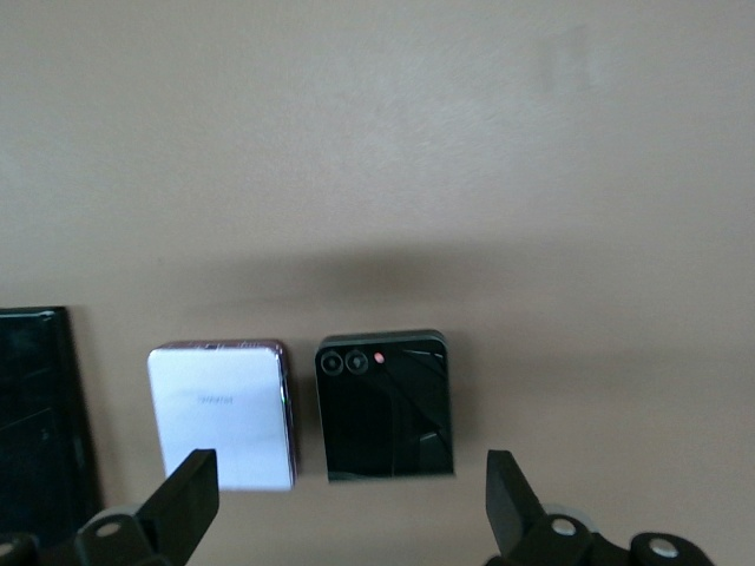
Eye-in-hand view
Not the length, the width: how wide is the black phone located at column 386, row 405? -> approximately 6.9 cm
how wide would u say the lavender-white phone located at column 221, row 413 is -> approximately 7.6 cm
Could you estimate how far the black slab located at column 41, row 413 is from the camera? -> approximately 26.2 cm
